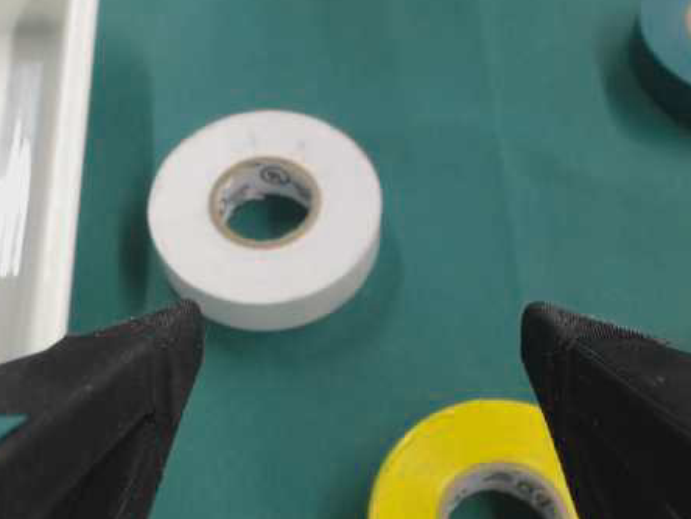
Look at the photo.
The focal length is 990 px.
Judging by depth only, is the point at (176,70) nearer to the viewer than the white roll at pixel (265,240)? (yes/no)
No.
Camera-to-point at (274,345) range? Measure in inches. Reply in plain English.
Depth: 12.4 inches.
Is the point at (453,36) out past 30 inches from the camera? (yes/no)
No.
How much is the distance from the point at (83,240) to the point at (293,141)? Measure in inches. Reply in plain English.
Roughly 3.1 inches in a straight line.
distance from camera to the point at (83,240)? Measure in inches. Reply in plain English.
It's roughly 13.1 inches from the lens.
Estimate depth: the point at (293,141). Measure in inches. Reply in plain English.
The point at (293,141) sits about 13.1 inches away.
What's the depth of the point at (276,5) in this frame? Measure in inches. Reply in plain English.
Roughly 15.4 inches from the viewpoint.
